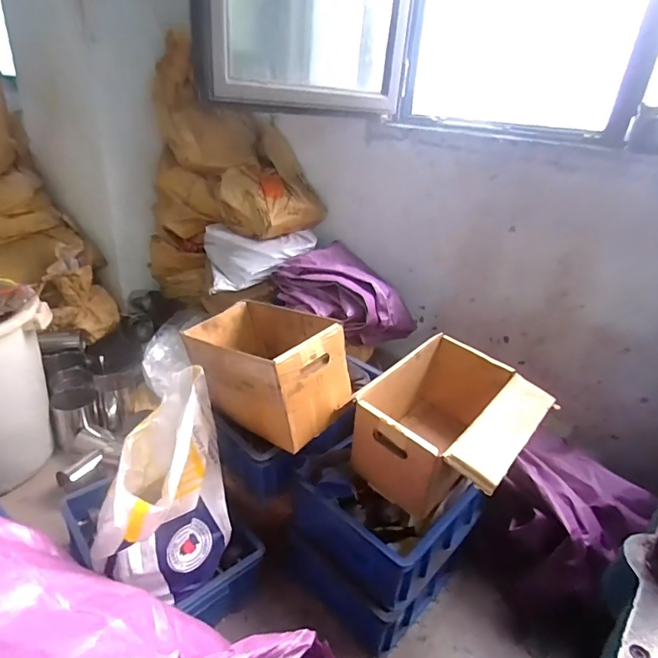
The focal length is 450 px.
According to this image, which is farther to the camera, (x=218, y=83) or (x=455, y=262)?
(x=455, y=262)

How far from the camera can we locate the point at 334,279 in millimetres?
1240

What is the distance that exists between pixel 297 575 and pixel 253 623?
129 millimetres

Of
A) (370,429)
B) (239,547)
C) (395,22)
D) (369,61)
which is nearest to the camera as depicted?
(370,429)

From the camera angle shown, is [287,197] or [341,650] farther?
[287,197]

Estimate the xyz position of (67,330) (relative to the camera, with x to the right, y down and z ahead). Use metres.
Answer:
(-0.884, 0.006, 1.525)

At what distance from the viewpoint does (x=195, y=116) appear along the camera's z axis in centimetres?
152.3

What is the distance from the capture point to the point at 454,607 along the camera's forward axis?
100.0 centimetres

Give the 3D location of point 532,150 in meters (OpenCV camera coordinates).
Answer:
(0.506, -0.443, 1.119)

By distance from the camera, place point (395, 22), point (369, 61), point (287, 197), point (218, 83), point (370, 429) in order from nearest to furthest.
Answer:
point (370, 429) → point (218, 83) → point (395, 22) → point (287, 197) → point (369, 61)

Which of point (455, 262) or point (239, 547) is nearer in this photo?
point (239, 547)

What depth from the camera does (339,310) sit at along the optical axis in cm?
124.2

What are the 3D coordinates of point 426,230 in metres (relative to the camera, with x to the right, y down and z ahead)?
(0.301, -0.303, 1.385)

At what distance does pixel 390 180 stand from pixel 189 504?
3.550 feet

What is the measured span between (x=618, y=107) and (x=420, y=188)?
20.22 inches

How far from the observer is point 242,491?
980 mm

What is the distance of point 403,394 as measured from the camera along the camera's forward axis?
1.003 m

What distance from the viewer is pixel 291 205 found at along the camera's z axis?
143.6 centimetres

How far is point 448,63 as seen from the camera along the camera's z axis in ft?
5.015

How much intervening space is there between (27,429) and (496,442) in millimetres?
1163

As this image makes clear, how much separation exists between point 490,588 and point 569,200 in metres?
0.926

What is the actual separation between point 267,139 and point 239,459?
1.178 m

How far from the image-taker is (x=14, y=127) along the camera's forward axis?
6.330 ft
